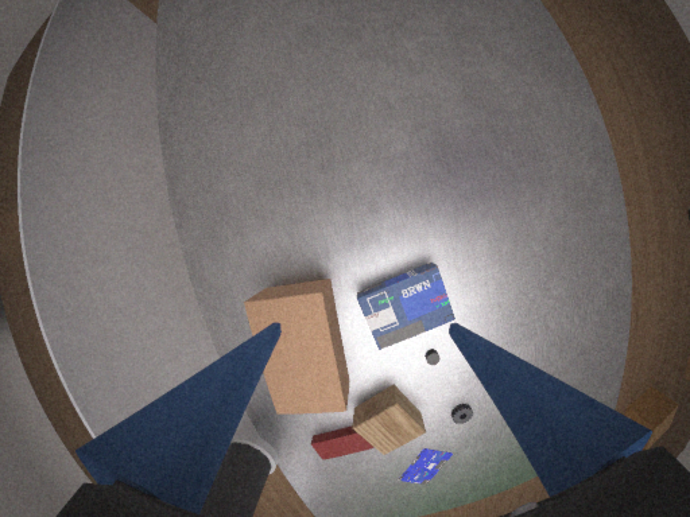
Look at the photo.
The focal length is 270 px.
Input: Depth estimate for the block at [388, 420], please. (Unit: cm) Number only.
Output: 27.2
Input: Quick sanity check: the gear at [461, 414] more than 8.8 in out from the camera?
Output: yes
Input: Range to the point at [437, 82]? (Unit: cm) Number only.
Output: 26.3
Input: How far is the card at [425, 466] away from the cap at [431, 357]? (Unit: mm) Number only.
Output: 213
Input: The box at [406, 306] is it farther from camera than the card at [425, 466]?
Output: no
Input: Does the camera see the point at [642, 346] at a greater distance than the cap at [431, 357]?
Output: yes
